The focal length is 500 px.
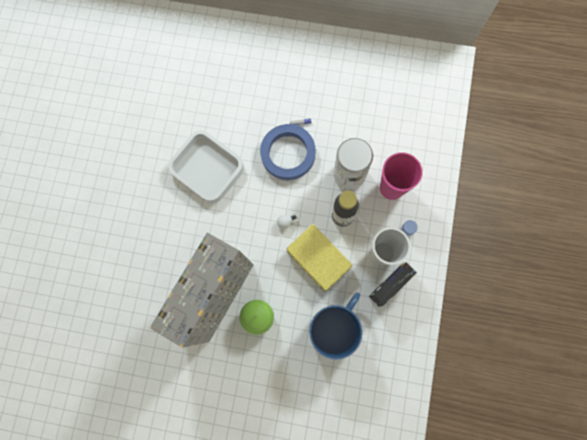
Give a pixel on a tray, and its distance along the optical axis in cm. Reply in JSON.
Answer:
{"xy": [206, 166], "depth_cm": 101.2}

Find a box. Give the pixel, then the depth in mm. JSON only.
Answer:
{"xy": [393, 284], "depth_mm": 890}

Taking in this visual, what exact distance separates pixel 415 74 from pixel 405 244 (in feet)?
1.257

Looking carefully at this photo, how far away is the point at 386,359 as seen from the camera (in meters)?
0.931

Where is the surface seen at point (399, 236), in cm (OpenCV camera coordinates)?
(18.9, 2.9, 89.4)

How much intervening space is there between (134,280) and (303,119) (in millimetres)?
463

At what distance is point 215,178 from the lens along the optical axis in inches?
39.64

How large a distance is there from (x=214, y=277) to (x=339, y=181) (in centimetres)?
33.2

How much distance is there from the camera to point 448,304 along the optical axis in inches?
71.78

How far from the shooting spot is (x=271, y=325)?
0.913m

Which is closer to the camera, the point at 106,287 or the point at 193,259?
the point at 193,259

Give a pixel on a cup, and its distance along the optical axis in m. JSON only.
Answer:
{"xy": [400, 175], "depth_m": 0.979}

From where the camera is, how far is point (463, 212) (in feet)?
6.196

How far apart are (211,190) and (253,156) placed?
110 millimetres

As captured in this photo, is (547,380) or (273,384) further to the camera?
(547,380)

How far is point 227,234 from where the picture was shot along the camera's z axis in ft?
3.238

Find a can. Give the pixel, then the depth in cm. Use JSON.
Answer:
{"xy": [352, 163], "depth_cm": 88.1}

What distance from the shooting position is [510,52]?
6.595ft

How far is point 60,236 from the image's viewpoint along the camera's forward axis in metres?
0.996

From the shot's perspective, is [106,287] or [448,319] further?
[448,319]

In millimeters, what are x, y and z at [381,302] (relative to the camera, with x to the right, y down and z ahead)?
(155, 147, 885)
